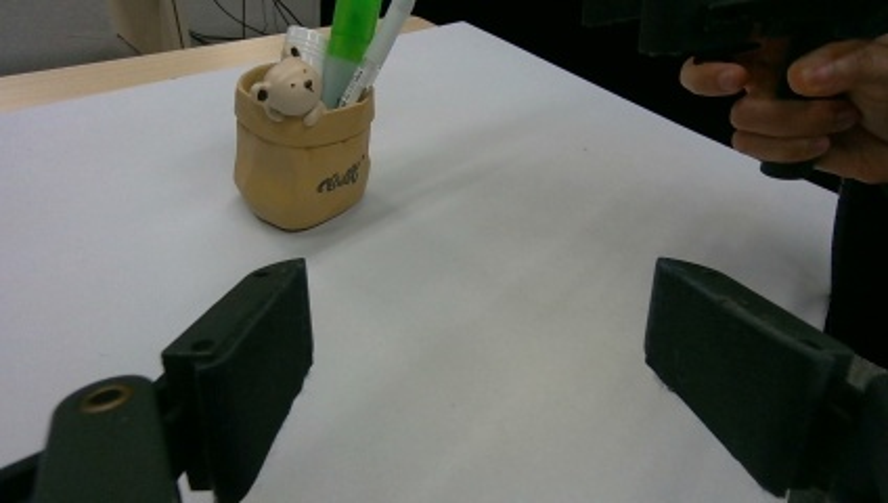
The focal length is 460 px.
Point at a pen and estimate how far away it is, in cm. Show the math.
Location: (346, 55)
Edges: (326, 49), (363, 56)
Apparent size = √((363 − 326)² + (56 − 49)²) = 38 px
True size ≈ 2.2 cm
Distance from the camera = focal length × true size / apparent size = 460 × 2.2 / 38 = 26.6 cm
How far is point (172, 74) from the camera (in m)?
0.427
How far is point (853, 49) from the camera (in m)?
0.219
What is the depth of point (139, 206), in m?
0.271
